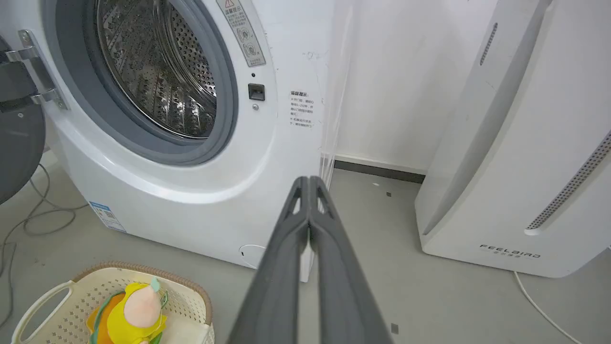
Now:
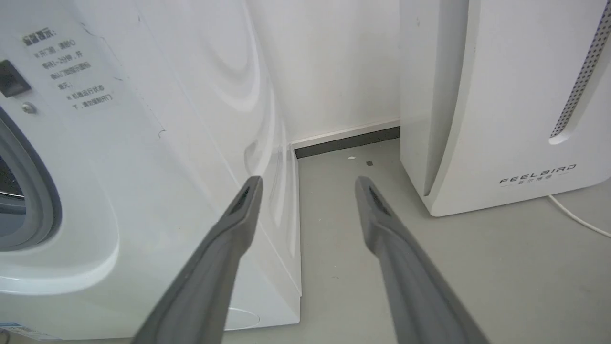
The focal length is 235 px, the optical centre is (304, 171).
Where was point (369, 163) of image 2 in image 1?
[388, 194]
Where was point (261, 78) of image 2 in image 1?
[341, 104]
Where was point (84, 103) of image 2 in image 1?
[296, 123]
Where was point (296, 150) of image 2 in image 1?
[335, 161]
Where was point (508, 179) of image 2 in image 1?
[486, 246]
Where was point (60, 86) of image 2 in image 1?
[291, 113]
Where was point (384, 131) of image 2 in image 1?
[410, 174]
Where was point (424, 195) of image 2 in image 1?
[422, 234]
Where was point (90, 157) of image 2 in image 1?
[276, 143]
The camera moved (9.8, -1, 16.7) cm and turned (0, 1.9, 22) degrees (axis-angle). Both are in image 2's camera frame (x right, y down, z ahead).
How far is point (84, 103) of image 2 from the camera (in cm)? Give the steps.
Same point in image 1: (296, 123)
Lens distortion: too large to triangulate
Depth ≈ 14.6 cm
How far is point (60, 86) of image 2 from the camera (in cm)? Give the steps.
Same point in image 1: (291, 113)
Lens distortion: too large to triangulate
Depth ≈ 13.8 cm
